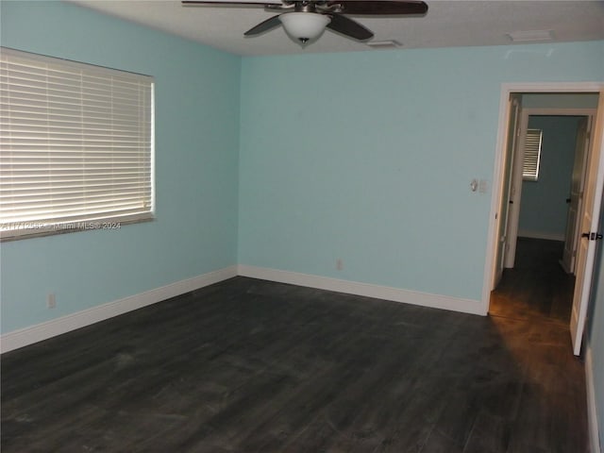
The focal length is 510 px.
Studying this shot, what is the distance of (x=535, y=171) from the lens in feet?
30.8

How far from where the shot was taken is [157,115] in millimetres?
4695

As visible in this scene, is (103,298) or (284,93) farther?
(284,93)

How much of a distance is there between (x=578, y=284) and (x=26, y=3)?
15.2ft

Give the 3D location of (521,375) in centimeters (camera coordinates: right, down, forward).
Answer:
(155, 105, 359)

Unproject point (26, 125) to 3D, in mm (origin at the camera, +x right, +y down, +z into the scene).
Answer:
(-1938, -715, 3580)

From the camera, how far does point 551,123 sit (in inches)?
364

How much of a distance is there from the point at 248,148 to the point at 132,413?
3.58 m

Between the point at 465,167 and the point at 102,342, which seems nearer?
the point at 102,342

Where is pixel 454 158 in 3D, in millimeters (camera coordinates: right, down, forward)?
(1444, -648, 4816)

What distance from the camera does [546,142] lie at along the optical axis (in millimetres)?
9281

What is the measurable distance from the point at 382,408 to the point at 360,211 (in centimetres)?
259

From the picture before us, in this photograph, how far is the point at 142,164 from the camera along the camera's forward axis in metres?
4.64

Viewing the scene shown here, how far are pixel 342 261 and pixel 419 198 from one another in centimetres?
108

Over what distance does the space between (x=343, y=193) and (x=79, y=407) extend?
10.9 feet

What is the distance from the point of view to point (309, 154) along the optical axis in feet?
18.1

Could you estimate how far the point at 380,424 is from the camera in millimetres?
2879

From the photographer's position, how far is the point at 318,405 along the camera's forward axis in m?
3.07

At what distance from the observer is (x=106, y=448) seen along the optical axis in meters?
2.54

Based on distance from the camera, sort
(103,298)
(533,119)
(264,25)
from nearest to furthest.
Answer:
(264,25) < (103,298) < (533,119)

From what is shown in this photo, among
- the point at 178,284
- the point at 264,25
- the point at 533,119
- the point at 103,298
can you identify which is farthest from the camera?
the point at 533,119

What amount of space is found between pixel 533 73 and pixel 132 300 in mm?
4082

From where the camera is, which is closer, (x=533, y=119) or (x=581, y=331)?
(x=581, y=331)
